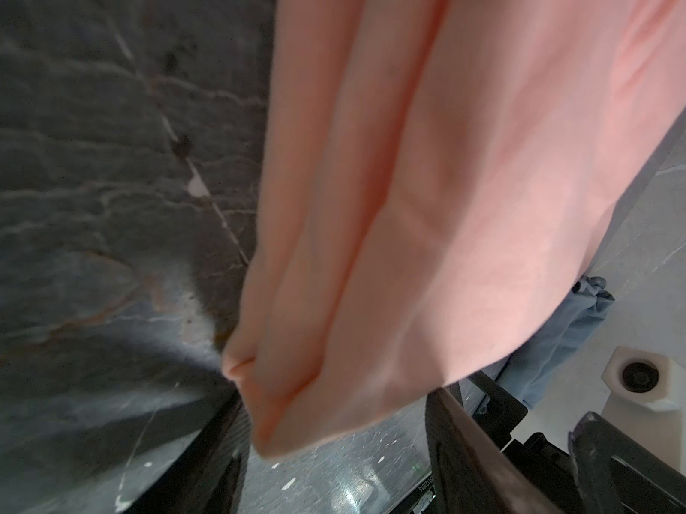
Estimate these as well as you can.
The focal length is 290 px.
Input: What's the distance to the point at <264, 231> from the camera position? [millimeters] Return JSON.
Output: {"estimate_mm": 67}
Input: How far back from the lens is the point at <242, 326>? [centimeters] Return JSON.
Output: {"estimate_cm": 7.7}
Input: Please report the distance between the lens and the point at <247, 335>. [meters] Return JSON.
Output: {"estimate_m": 0.077}
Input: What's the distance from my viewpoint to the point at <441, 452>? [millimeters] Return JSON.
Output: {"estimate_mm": 77}
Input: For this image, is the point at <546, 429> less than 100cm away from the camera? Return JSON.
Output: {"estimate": true}
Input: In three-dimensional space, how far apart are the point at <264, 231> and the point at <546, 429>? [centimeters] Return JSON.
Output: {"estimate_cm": 75.2}
